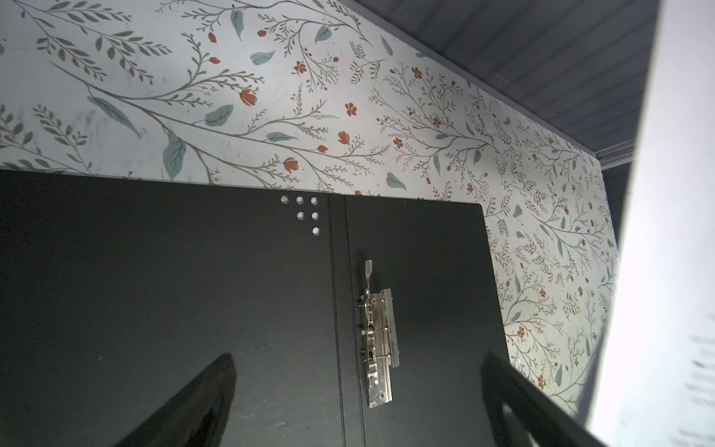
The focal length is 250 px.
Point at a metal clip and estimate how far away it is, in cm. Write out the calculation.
Location: (378, 331)
Opposite edges: (363, 334), (395, 331)
Apparent size = √((395 − 363)² + (334 − 331)²) = 32 px
Physical size ≈ 3.3 cm
Depth = focal length × physical size ÷ apparent size = 250 × 3.3 ÷ 32 = 25.8 cm
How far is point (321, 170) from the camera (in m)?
0.273
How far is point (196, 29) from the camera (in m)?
0.241
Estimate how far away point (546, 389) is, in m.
0.375
